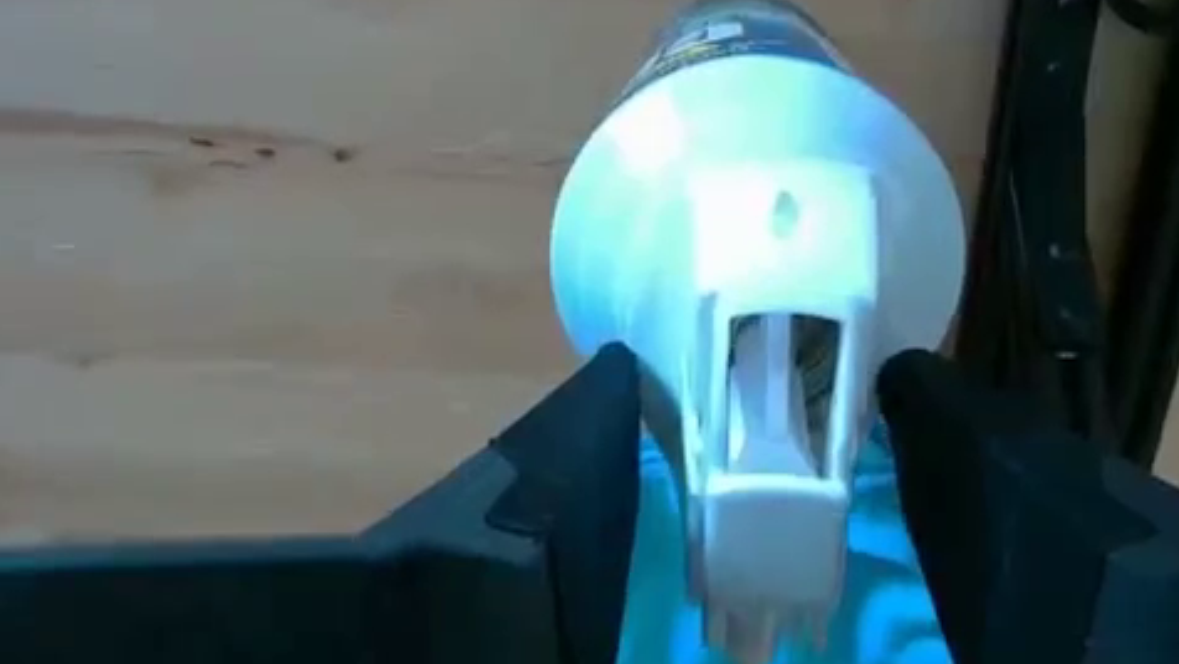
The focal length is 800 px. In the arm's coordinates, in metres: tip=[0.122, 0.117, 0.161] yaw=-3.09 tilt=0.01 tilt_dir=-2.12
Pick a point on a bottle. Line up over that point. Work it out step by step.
Bottle: pixel (754, 246)
Spot straight below the gripper: (786, 383)
Offset right in the picture ≈ -0.006 m
Offset up in the picture ≈ 0.026 m
Picture right, in the arm's axes = (cos(yaw), sin(yaw)) = (cos(-3.09), sin(-3.09)) = (-0.999, -0.052)
Picture up, in the arm's axes = (-sin(yaw), cos(yaw)) = (0.052, -0.999)
Move = offset right * picture right + offset up * picture up = -0.006 * (-0.999, -0.052) + 0.026 * (0.052, -0.999) = (0.007, -0.026) m
Target = tip + move = (0.122, 0.117) + (0.007, -0.026) = (0.129, 0.091) m
Distance to move = sqrt(0.007^2 + (-0.026)^2) = 0.027 m
Lined up before moving (within 0.02 m)? 0.027 >= 0.02, so no
